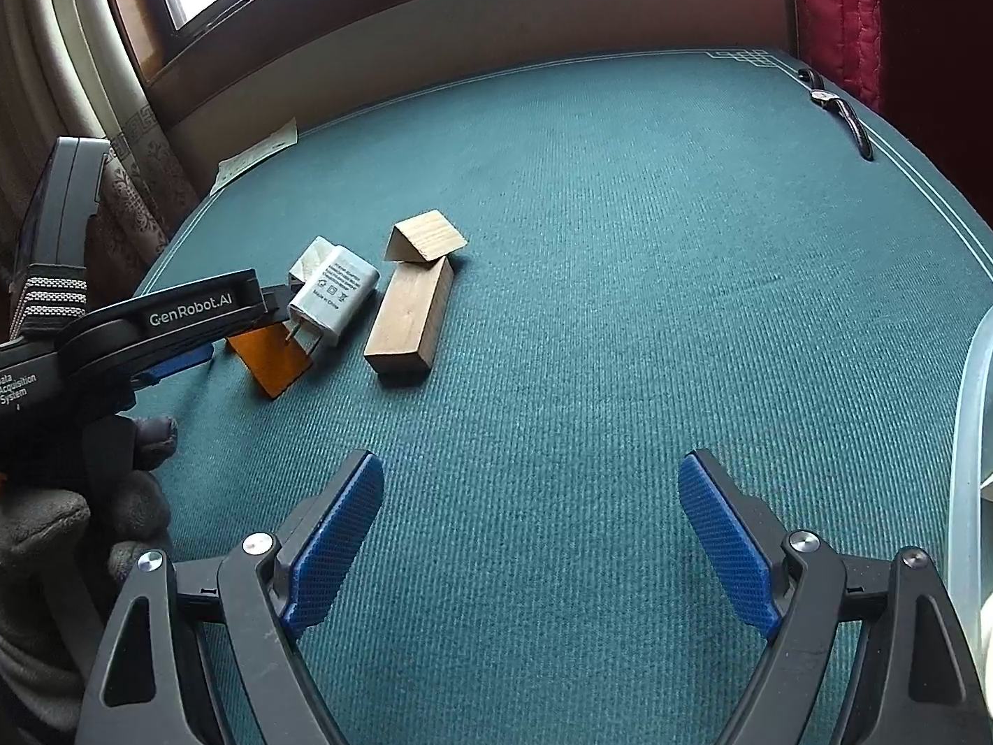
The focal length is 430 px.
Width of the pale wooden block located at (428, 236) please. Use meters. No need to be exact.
0.04 m
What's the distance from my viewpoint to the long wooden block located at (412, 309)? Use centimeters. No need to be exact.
19 cm
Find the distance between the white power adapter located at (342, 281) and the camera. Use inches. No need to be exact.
8 in
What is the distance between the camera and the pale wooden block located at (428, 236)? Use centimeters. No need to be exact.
21 cm
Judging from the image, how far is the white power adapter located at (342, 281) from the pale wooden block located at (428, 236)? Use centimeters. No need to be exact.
5 cm
